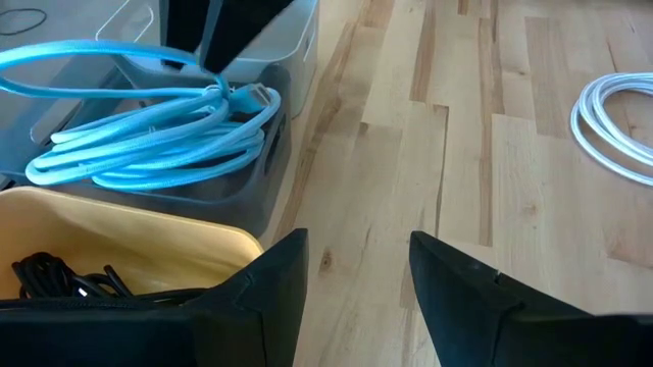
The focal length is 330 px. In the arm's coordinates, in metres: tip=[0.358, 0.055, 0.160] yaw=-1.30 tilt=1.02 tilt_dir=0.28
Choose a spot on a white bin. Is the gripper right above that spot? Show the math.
White bin: at (284, 45)
Where the gripper would land: (349, 350)
Offset right in the picture ~ -0.067 m
Offset up in the picture ~ 0.336 m
Picture right, in the arm's axes = (cos(yaw), sin(yaw)) = (cos(-1.30), sin(-1.30)) = (0.267, -0.964)
Picture up, in the arm's axes = (-sin(yaw), cos(yaw)) = (0.964, 0.267)
Move = offset right * picture right + offset up * picture up = -0.067 * (0.267, -0.964) + 0.336 * (0.964, 0.267) = (0.306, 0.154) m
Target = tip + move = (0.358, 0.055) + (0.306, 0.154) = (0.664, 0.209) m
Distance to move = sqrt(0.306**2 + 0.154**2) = 0.343 m
Lined up (within 0.02 m)? 0.343 >= 0.02, so no
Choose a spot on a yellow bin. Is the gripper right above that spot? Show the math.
Yellow bin: at (168, 253)
Where the gripper would land: (349, 350)
Offset right in the picture ~ -0.127 m
Offset up in the picture ~ 0.057 m
Picture right, in the arm's axes = (cos(yaw), sin(yaw)) = (cos(-1.30), sin(-1.30)) = (0.267, -0.964)
Picture up, in the arm's axes = (-sin(yaw), cos(yaw)) = (0.964, 0.267)
Move = offset right * picture right + offset up * picture up = -0.127 * (0.267, -0.964) + 0.057 * (0.964, 0.267) = (0.021, 0.138) m
Target = tip + move = (0.358, 0.055) + (0.021, 0.138) = (0.379, 0.193) m
Distance to move = sqrt(0.021**2 + 0.138**2) = 0.140 m
Lined up (within 0.02 m)? 0.140 >= 0.02, so no
